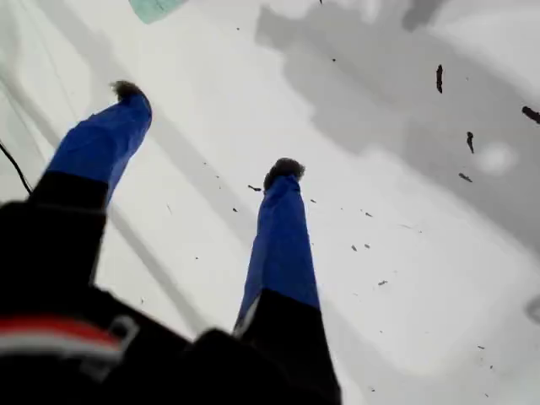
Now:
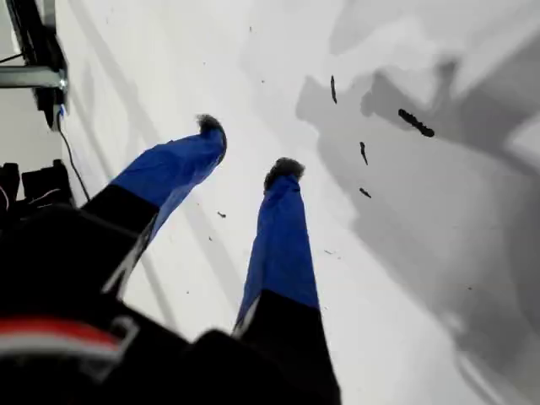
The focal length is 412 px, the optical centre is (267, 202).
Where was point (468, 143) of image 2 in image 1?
out of view
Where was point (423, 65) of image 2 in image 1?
out of view
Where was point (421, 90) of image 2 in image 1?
out of view
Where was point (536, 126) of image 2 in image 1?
out of view
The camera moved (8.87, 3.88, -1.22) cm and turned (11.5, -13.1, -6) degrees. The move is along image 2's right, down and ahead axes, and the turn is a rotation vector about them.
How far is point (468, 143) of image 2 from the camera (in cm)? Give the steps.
In image 1: out of view, so can't triangulate
Depth by eye ~ 12.9 cm
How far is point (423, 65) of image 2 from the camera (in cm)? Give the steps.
In image 1: out of view, so can't triangulate
Depth by eye ~ 13.4 cm
